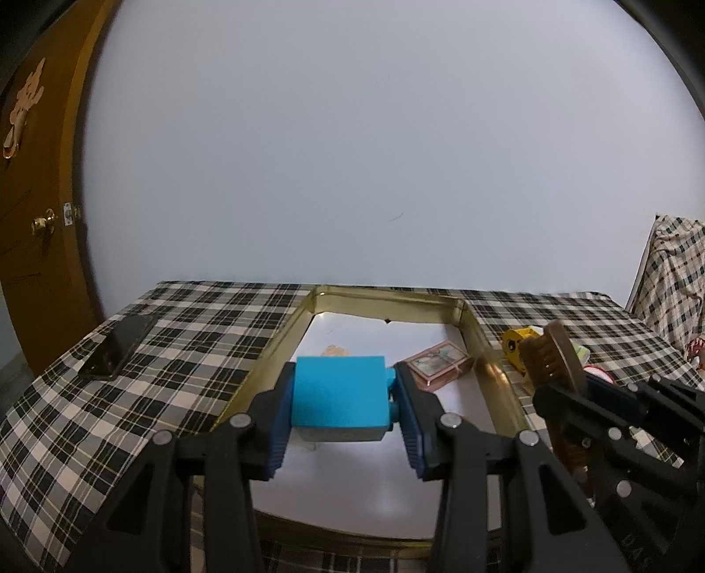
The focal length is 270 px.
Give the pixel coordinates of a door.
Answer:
(35, 221)

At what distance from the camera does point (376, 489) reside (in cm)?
15.0

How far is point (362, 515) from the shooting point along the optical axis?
0.13m

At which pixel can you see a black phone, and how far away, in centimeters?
(119, 346), 26.3 centimeters

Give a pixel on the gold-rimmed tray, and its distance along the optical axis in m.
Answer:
[282,340], 0.253 m

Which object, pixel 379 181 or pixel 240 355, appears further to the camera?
pixel 379 181

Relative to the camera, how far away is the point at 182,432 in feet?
0.58

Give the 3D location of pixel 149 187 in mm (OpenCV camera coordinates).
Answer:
(-415, -241, 426)

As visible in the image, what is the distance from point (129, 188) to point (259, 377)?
1.858ft

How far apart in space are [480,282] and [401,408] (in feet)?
1.57

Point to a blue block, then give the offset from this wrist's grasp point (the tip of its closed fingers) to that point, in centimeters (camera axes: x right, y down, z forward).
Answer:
(339, 392), offset (-0.2, 0.4, -2.0)

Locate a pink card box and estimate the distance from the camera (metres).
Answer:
(439, 364), 0.247 metres

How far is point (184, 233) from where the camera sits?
47.2 cm

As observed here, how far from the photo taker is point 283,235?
474mm

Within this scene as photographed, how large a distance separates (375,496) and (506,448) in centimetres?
11.7

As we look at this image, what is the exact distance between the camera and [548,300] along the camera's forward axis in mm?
464

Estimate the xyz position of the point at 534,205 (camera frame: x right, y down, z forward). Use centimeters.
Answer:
(38.2, -19.4, 42.2)

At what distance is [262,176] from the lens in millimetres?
428

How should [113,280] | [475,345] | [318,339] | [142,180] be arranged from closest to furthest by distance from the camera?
[475,345] → [318,339] → [142,180] → [113,280]

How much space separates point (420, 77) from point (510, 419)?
510 millimetres

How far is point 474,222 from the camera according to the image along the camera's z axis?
44.9 cm

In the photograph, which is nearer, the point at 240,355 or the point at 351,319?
the point at 240,355
